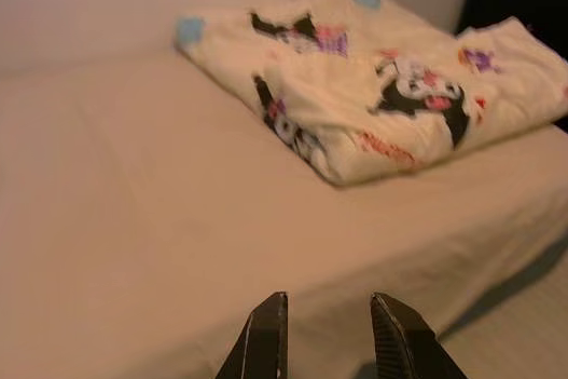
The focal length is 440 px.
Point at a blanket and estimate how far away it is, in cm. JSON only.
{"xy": [372, 93], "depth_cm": 81.3}
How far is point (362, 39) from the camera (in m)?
1.125
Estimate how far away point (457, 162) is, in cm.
82.5
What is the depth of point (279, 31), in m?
1.112
